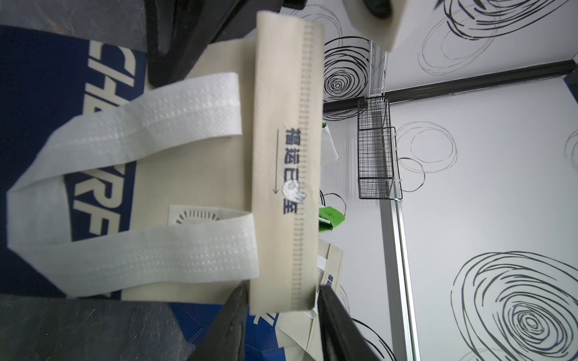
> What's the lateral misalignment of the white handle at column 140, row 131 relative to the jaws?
left by 0.063 m
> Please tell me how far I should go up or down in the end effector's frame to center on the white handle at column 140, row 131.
up by 0.066 m
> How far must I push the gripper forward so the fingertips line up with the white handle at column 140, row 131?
0.024 m
